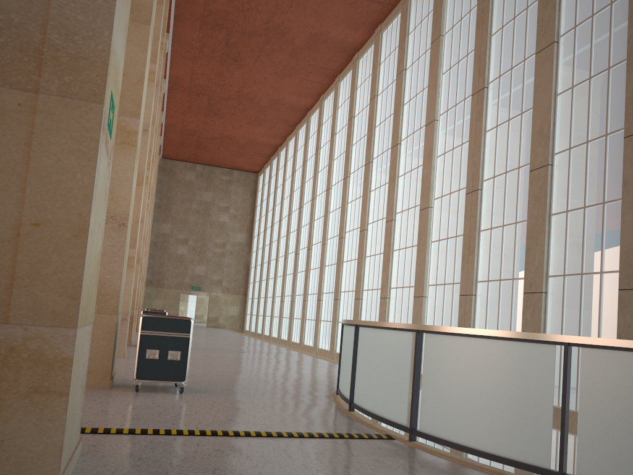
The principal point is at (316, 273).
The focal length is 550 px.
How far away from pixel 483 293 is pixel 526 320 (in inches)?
99.3

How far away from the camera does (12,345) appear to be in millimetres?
4716

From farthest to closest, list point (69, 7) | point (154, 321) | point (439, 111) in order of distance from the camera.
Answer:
point (439, 111), point (154, 321), point (69, 7)

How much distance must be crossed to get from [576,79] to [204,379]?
12.4 meters

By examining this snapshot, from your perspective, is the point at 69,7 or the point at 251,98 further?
the point at 251,98

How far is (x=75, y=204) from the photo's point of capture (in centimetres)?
493

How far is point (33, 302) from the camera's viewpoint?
478 cm

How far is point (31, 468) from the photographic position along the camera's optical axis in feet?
15.4

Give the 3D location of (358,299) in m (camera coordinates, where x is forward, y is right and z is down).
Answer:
(27.51, 2.10, 1.32)

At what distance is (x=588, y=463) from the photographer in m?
6.05

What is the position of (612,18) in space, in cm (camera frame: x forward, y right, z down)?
(1345, 729, -626)

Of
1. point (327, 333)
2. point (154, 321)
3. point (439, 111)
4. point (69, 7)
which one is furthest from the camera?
point (327, 333)

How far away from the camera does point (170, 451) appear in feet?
21.5

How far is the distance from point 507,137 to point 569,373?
12382mm

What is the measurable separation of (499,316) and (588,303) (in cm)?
349

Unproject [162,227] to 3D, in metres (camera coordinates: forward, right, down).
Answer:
(57.43, -16.13, -4.84)

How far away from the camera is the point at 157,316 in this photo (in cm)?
1095

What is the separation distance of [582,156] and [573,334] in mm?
4555

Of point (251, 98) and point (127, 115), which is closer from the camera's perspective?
point (127, 115)

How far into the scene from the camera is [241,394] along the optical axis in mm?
11705

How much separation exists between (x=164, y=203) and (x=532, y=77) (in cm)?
4708

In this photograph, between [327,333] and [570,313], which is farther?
[327,333]

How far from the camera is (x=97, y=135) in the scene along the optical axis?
16.5 feet
